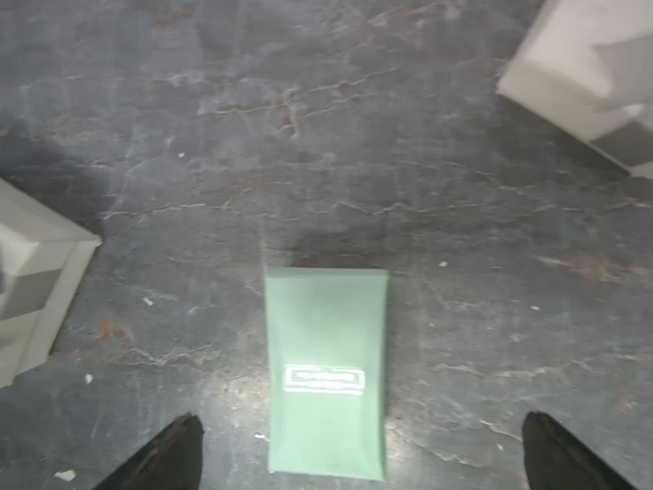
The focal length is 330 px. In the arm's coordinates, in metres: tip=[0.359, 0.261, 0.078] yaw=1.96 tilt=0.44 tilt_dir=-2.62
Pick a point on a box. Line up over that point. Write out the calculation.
Box: at (327, 372)
Going straight down, the gripper lands at: (373, 374)
Error right in the picture ≈ -0.018 m
Error up in the picture ≈ 0.000 m
Picture right, in the arm's axes = (cos(yaw), sin(yaw)) = (cos(1.96), sin(1.96)) = (-0.379, 0.925)
Picture up, in the arm's axes = (-sin(yaw), cos(yaw)) = (-0.925, -0.379)
Move = error right × picture right + error up × picture up = -0.018 × (-0.379, 0.925) + 0.000 × (-0.925, -0.379) = (0.007, -0.017) m
Goal = tip + move = (0.359, 0.261) + (0.007, -0.017) = (0.366, 0.244) m
Distance to move = √(0.007² + (-0.017)²) = 0.018 m
Lined up to begin with (within 0.02 m)? 0.018 < 0.02, so yes
